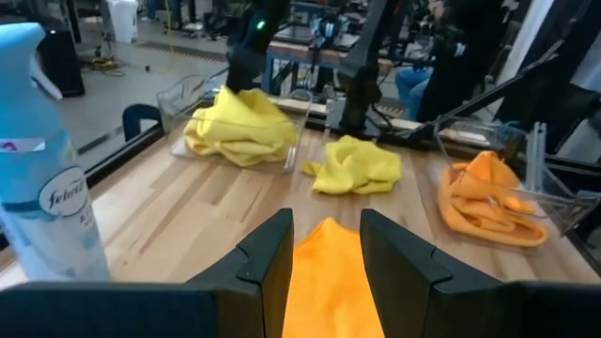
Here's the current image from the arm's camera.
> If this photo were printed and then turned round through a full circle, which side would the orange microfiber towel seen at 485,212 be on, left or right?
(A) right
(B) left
(A) right
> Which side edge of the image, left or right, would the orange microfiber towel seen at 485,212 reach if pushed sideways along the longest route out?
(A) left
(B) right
(A) left
